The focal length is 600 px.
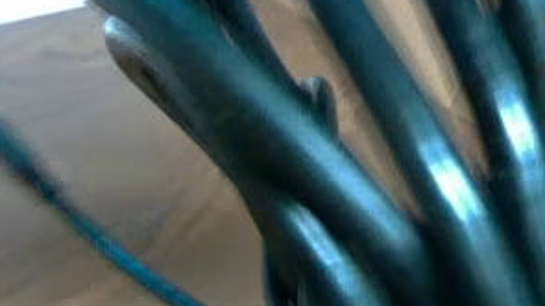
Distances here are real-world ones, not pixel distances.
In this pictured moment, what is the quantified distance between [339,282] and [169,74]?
0.108ft

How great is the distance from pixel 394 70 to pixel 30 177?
536 mm

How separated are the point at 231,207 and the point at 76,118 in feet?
0.58

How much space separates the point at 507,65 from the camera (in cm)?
7.3

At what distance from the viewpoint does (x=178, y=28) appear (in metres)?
0.07

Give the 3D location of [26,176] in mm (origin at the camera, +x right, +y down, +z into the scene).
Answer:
(-205, 22, 563)

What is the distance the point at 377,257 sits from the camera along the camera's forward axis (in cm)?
7.4

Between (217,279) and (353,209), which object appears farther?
(217,279)

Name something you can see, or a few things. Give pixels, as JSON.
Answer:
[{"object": "cords", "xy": [405, 163]}]

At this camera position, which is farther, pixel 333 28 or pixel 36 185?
pixel 36 185

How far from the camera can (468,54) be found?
0.240 feet

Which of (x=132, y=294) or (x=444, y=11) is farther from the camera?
(x=132, y=294)

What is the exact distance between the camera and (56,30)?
747 millimetres

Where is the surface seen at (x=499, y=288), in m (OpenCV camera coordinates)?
(0.028, 0.017, 0.071)

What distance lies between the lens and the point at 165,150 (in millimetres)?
635

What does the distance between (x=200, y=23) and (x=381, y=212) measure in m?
0.03

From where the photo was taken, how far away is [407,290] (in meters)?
0.07

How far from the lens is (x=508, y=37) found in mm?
73
